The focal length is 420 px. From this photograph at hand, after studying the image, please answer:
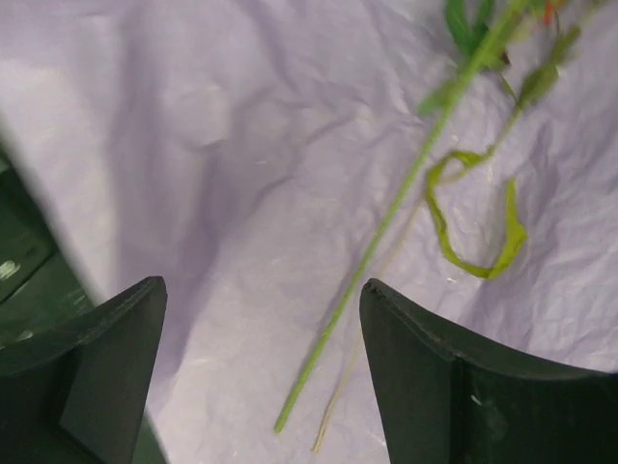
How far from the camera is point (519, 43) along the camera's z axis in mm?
328

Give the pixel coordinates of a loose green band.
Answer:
(482, 266)

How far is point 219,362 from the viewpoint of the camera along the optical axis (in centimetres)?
30.5

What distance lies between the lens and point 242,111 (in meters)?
0.272

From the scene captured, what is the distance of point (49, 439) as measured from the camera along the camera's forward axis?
0.223ft

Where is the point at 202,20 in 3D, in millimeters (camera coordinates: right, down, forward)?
(-66, -130, 252)

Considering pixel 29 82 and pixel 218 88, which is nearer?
pixel 29 82

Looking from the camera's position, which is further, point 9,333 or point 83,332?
point 9,333

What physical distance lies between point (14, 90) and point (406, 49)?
257mm

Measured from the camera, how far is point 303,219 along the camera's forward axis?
0.997ft

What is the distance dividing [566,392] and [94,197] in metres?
0.224

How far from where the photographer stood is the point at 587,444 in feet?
0.172

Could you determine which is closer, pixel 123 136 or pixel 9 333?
pixel 123 136

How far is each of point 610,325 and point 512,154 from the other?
13.3 cm

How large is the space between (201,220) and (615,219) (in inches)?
10.55

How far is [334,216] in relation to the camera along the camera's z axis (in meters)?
0.309

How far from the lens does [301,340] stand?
31.6 centimetres

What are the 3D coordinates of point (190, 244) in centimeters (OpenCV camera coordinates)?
(-8.0, 0.8, 27.5)
